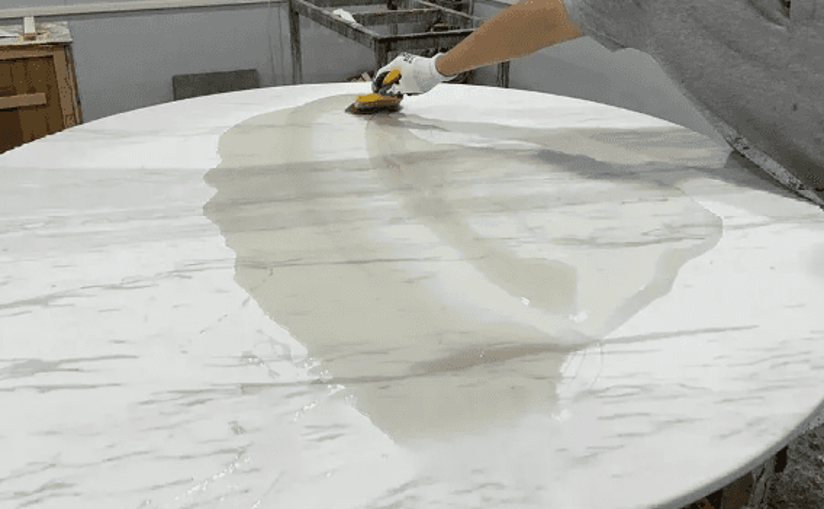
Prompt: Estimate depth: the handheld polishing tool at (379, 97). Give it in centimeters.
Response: Approximately 217.5 centimeters.

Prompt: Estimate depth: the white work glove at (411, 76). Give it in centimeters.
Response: Approximately 220.0 centimeters.

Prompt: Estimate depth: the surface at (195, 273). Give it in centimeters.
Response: Approximately 154.0 centimeters.

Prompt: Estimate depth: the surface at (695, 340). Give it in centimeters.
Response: Approximately 142.2 centimeters.

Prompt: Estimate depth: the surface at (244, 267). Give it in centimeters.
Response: Approximately 155.5 centimeters.

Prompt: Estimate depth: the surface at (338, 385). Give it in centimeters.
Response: Approximately 135.8 centimeters.

